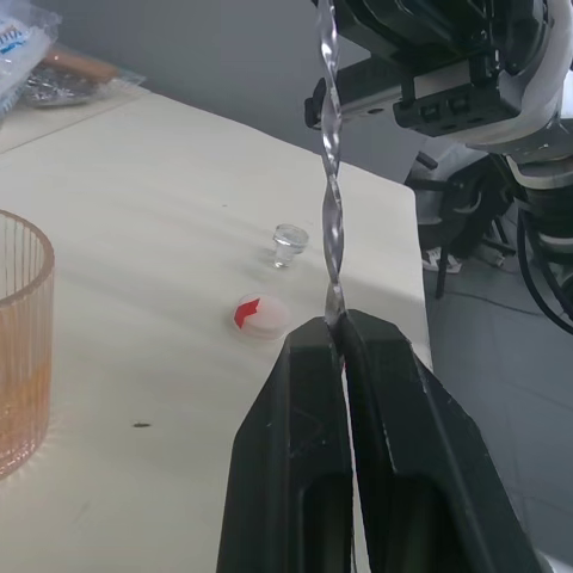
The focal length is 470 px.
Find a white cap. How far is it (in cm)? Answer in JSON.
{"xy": [260, 316], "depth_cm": 31.4}
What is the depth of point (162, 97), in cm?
64.9
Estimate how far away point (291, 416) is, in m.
0.064
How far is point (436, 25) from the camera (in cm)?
14.6
